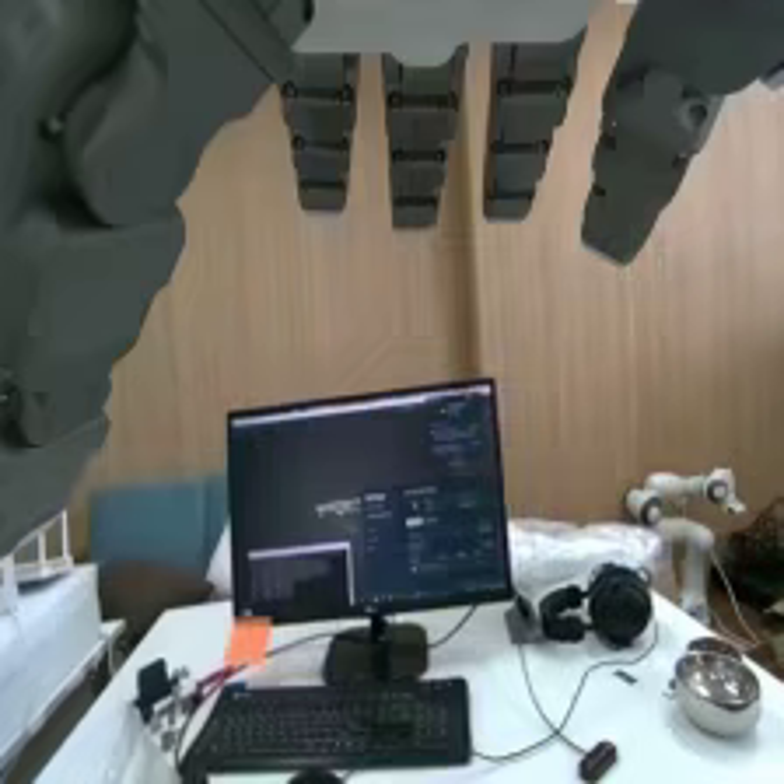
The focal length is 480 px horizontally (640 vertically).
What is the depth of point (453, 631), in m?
1.002
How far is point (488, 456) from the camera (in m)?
0.945
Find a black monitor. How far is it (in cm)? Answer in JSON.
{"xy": [376, 509], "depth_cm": 94.1}
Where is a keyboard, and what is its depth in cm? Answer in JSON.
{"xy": [407, 722], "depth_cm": 75.5}
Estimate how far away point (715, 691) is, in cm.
70.5
